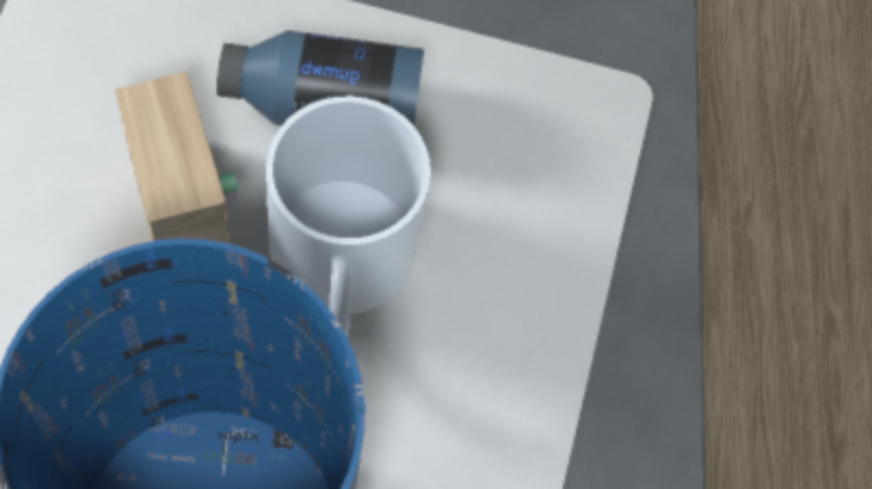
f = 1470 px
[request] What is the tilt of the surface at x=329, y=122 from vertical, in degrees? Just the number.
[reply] 0
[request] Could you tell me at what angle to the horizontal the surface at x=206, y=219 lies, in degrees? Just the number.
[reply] 90
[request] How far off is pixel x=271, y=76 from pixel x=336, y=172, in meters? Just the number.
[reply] 0.06
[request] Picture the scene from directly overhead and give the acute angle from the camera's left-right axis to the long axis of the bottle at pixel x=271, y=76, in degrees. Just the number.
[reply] 7
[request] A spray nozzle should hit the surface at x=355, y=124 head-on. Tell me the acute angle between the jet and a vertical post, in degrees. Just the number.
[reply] 90
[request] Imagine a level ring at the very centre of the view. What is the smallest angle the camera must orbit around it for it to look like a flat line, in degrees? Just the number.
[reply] 66
